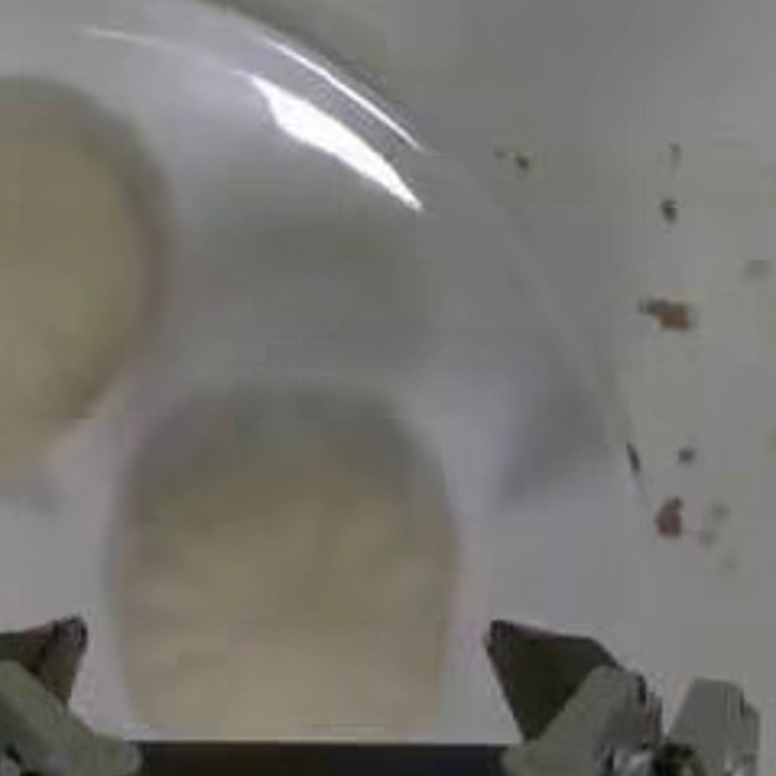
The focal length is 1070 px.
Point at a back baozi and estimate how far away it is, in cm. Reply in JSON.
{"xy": [280, 553], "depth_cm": 26.4}
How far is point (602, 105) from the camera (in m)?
0.29
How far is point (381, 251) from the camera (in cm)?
26.6
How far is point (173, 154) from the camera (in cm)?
25.6
